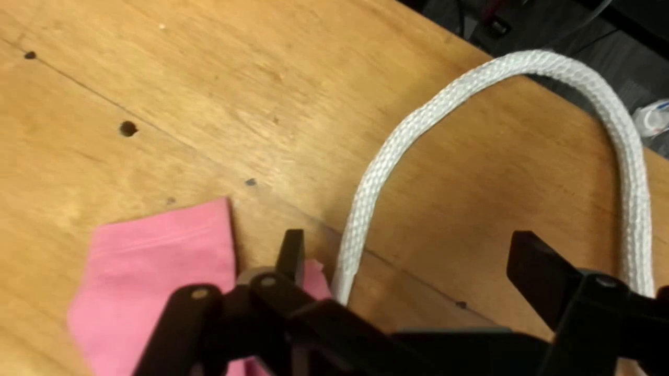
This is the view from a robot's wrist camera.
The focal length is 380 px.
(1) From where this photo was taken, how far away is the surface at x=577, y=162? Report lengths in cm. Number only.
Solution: 23.4
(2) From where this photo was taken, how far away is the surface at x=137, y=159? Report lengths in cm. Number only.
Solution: 22.3
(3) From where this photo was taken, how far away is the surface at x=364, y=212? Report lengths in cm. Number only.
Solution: 21.5
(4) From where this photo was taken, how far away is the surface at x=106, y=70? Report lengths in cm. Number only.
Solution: 22.5
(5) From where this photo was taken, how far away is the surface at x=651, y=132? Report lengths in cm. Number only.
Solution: 112.3
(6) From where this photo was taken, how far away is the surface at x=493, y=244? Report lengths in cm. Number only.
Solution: 22.9
